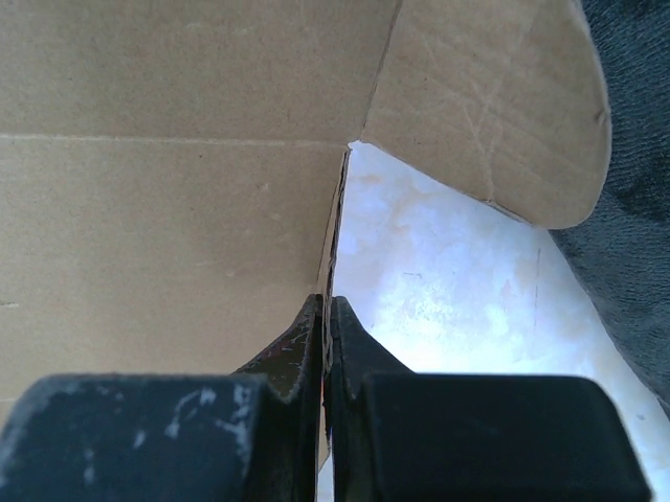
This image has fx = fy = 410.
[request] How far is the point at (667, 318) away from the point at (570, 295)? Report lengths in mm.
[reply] 135mm
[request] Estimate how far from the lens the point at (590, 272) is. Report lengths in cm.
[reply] 20.5cm
